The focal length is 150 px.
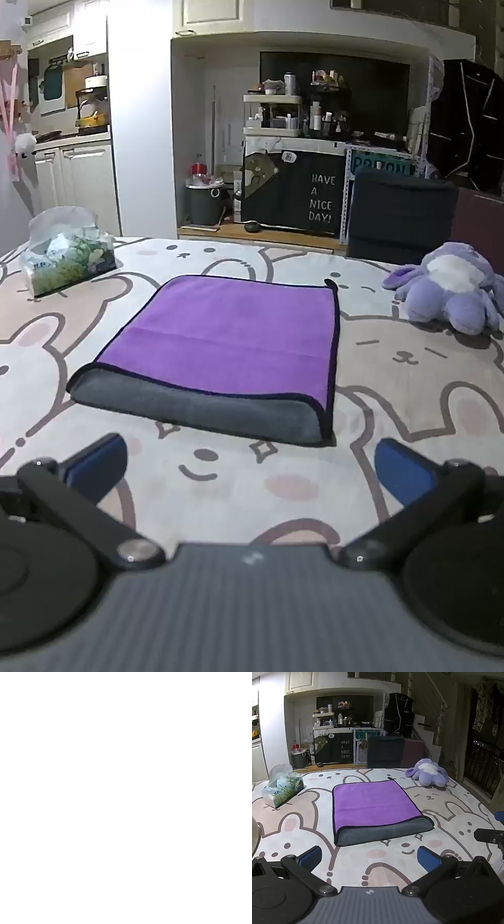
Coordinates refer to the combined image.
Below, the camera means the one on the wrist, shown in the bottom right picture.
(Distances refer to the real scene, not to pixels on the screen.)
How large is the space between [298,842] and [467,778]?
331.6 cm

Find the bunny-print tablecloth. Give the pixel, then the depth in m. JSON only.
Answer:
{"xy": [457, 804], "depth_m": 0.574}

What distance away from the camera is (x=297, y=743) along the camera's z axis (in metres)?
2.12

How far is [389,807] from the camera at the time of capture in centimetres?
49.9

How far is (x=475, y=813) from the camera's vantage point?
1.719ft

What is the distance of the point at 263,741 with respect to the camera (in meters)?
1.56

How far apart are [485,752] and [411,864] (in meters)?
2.99

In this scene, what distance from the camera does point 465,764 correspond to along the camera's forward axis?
2760mm

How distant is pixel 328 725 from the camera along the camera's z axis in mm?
1905

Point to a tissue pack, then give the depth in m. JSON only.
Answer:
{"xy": [282, 791], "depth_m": 0.452}

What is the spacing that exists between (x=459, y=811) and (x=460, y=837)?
0.16 metres

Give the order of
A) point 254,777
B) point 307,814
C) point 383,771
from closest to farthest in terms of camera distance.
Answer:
point 307,814 < point 383,771 < point 254,777

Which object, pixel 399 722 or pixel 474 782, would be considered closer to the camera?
pixel 399 722

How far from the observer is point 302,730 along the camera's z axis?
6.814 ft

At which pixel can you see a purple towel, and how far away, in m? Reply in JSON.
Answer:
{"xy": [373, 802], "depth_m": 0.518}

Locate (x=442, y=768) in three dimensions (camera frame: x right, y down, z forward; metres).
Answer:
(0.368, -0.173, 0.756)

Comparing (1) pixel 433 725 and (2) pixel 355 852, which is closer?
(2) pixel 355 852

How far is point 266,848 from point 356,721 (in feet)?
7.99

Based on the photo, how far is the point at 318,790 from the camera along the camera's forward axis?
1.873 feet

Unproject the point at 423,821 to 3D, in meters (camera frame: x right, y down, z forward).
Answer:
(0.139, 0.069, 0.424)

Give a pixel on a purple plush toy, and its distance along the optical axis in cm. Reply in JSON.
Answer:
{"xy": [428, 774], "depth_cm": 65.7}
